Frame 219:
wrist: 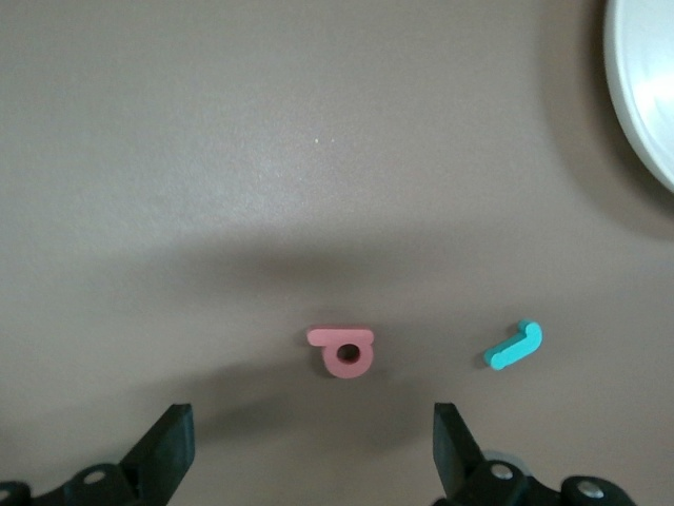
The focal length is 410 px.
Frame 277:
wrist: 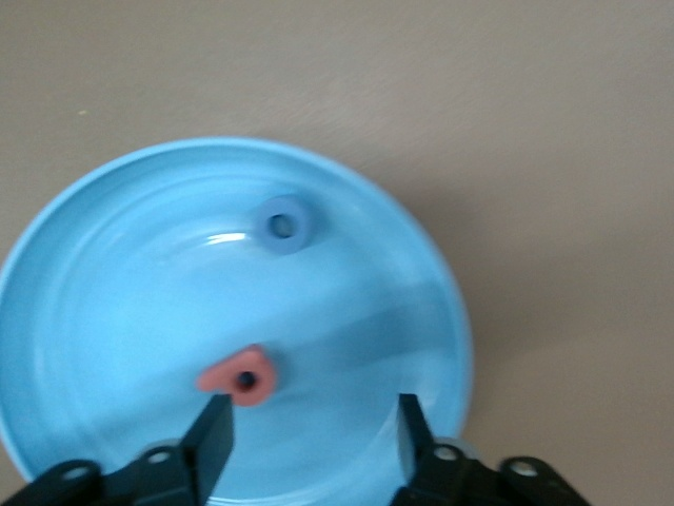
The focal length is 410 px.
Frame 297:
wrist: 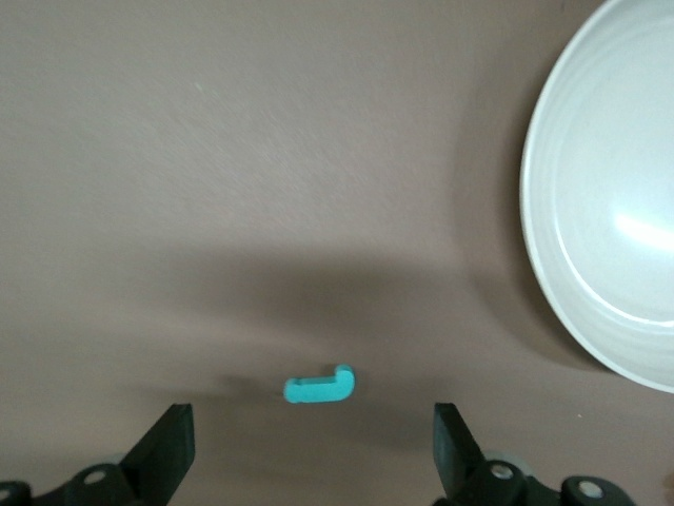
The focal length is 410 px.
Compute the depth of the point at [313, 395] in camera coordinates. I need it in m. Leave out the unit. 0.193
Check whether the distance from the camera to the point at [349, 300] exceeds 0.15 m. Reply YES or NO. YES
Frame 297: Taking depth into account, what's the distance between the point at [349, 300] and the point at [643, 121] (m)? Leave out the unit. 0.170
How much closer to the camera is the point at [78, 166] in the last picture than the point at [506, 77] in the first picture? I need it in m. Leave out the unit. 0.029
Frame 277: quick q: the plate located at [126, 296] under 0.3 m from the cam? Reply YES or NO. YES
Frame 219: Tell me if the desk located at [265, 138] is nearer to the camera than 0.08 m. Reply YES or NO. NO
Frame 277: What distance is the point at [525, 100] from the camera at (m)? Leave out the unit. 0.177
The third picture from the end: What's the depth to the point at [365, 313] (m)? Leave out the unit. 0.208
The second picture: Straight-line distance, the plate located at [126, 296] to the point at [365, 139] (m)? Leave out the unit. 0.125
